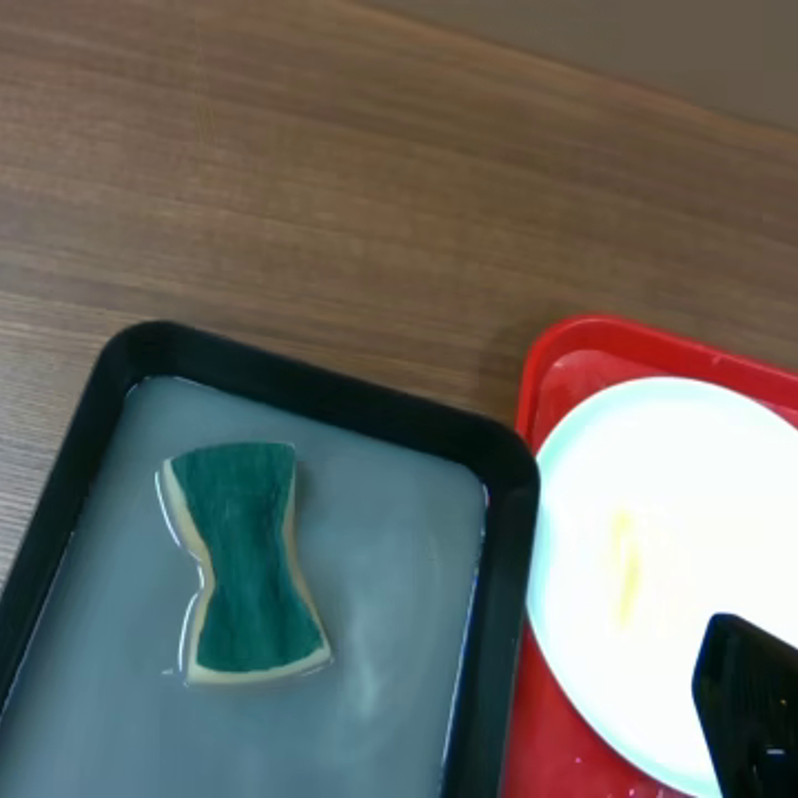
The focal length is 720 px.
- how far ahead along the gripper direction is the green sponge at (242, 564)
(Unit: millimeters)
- 148 millimeters.
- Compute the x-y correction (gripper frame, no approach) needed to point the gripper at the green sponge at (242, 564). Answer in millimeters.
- 36 millimeters to the left; 105 millimeters down.
